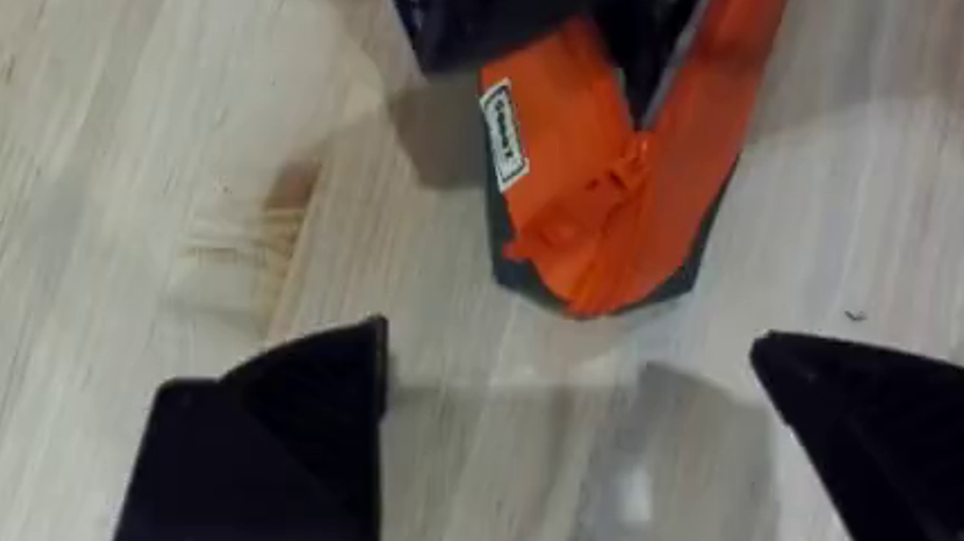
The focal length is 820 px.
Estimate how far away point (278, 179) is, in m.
0.346
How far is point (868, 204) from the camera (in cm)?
33.0
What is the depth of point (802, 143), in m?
0.336
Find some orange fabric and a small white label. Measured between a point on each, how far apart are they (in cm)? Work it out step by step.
Orange fabric: pixel (616, 192), depth ≈ 25.3 cm
Small white label: pixel (512, 165), depth ≈ 29.6 cm
Gap across the image ≈ 3.0 cm
Depth gap = 29.6 − 25.3 = 4.3 cm
Total distance = √(gap across the image² + depth gap²) = √(3.0² + 4.3²) = 5.2 cm
